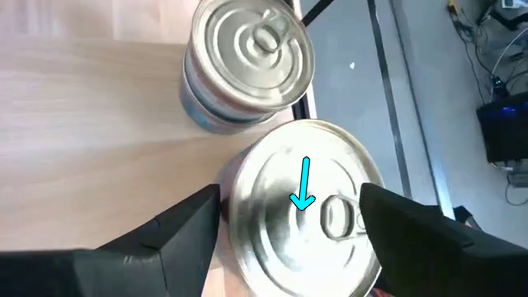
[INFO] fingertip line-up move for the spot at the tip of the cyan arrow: 5 millimeters to the right, 14 millimeters down.
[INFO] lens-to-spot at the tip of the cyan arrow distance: 126 millimeters.
